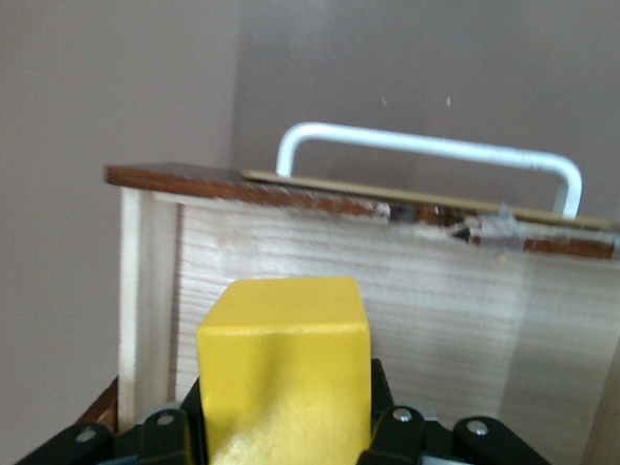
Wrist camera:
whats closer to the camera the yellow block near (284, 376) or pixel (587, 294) The yellow block near (284, 376).
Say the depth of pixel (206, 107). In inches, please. 14.4 in.
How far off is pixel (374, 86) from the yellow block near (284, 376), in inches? 11.5 in.
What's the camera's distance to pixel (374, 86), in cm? 34.8 cm.
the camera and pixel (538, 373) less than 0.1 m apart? No.
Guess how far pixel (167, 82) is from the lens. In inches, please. 14.3 in.
